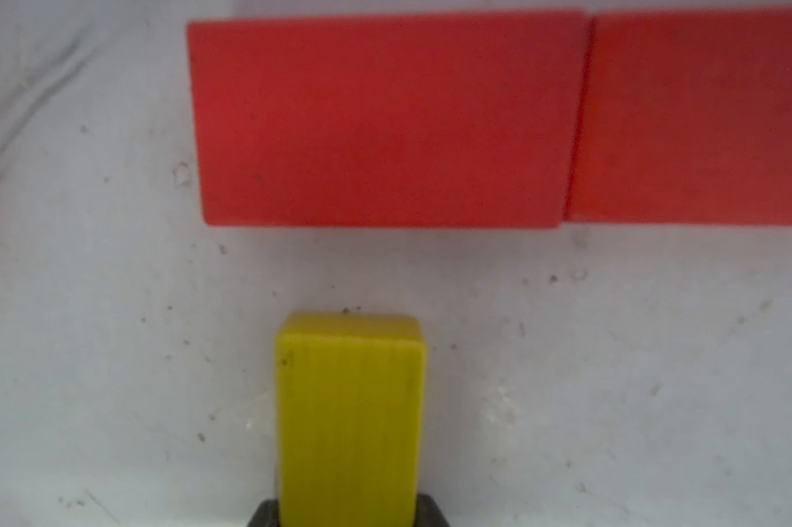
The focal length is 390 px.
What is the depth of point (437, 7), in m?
0.069
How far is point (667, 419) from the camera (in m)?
0.086
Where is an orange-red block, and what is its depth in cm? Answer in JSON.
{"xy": [742, 114], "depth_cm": 5.7}
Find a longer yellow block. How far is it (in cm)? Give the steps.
Pixel: (352, 362)
Edge pixels: (281, 482), (415, 482)
Size in pixels = 415 - 281 = 134 px
True size ~ 2.7 cm
Distance = focal length * true size / size in pixels = 390 * 2.7 / 134 = 7.9 cm
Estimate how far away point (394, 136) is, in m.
0.061
